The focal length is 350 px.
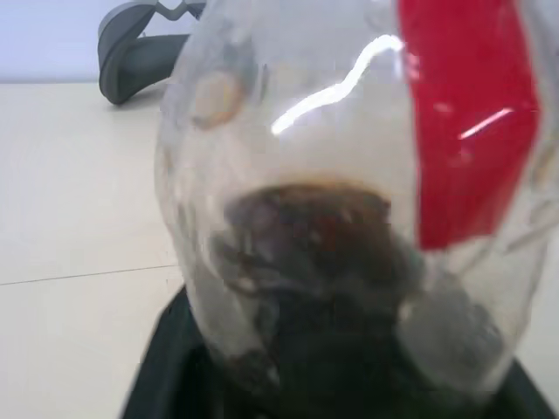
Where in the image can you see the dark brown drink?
[306,227]

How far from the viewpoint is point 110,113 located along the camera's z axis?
0.332 m

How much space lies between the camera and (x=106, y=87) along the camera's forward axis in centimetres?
34.2
